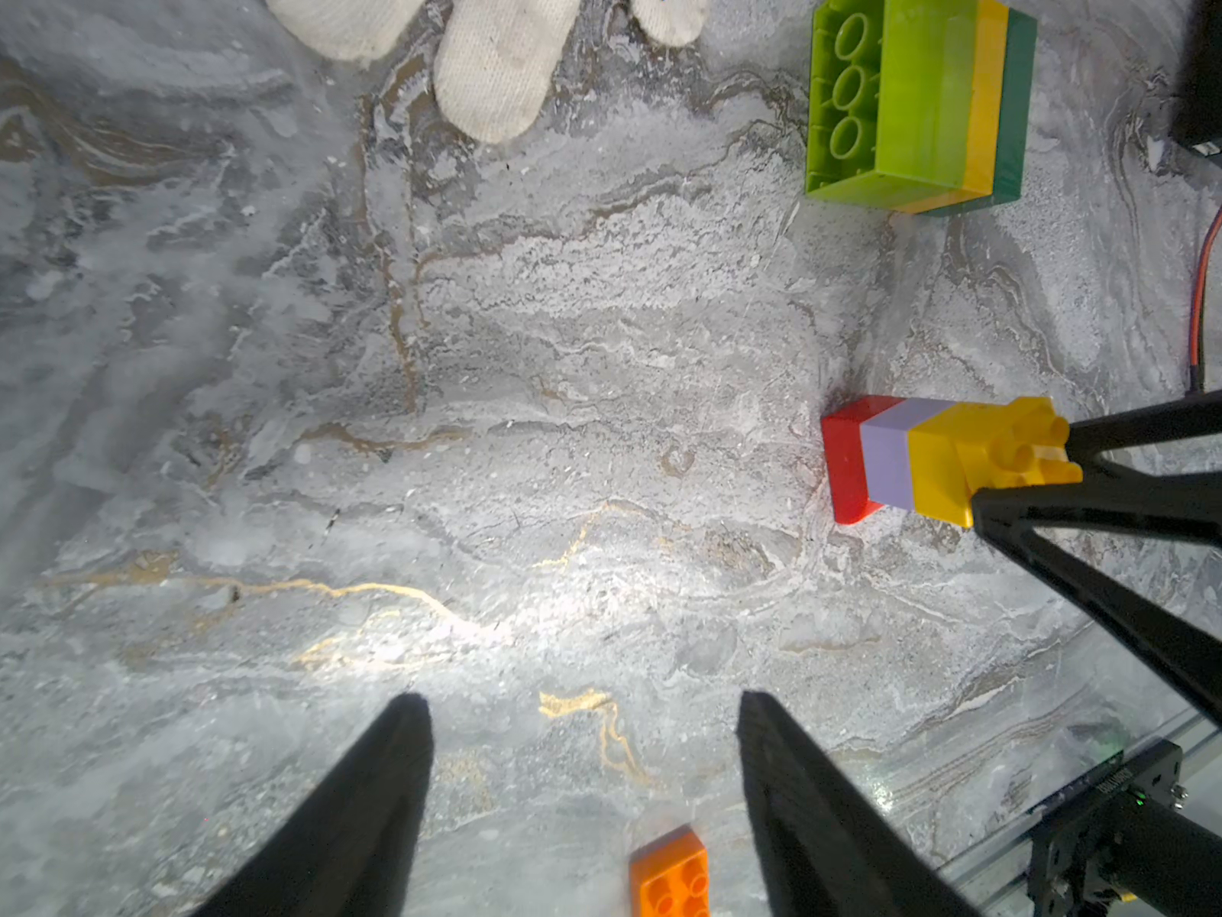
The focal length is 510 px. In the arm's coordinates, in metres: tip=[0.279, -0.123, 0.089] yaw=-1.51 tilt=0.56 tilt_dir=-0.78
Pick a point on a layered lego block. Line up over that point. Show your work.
Layered lego block: pixel (912, 453)
Going straight down, the gripper lands at: (484, 575)
Error right in the picture ≈ 0.154 m
Error up in the picture ≈ 0.033 m
Picture right, in the arm's axes = (cos(yaw), sin(yaw)) = (cos(-1.51), sin(-1.51)) = (0.061, -0.998)
Picture up, in the arm's axes = (-sin(yaw), cos(yaw)) = (0.998, 0.061)
Move = error right × picture right + error up × picture up = 0.154 × (0.061, -0.998) + 0.033 × (0.998, 0.061) = (0.042, -0.152) m
Goal = tip + move = (0.279, -0.123) + (0.042, -0.152) = (0.321, -0.275) m
Distance to move = √(0.042² + (-0.152)²) = 0.158 m
Already lined up (within 0.02 m)? 0.158 ≥ 0.02, so no
